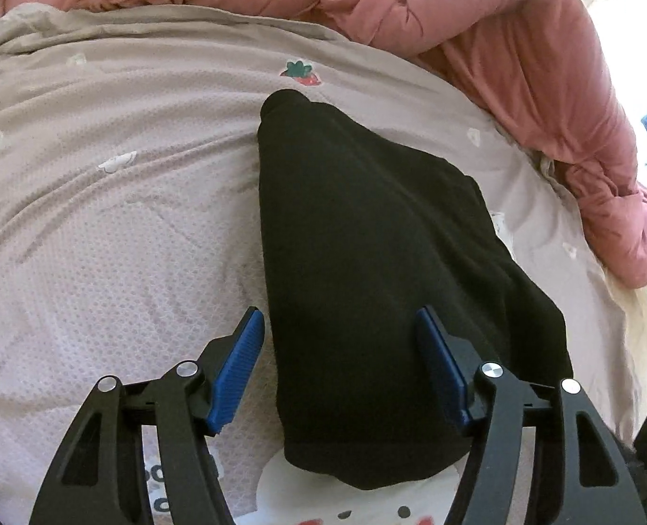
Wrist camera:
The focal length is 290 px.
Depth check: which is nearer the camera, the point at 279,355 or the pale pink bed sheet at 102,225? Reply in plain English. The point at 279,355, I think.
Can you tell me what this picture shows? A two-fingered gripper with blue pads is held over a dark piece of folded fabric lying on a pale printed sheet, with a pink blanket bunched up behind it.
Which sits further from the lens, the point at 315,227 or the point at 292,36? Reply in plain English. The point at 292,36, I'd say.
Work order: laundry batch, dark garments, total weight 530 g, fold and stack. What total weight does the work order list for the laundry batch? 530 g
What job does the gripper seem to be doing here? It seems to be folding or picking up a piece of dark fabric on a bed.
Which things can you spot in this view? Gripper jaws, dark folded cloth, printed sheet, pink blanket
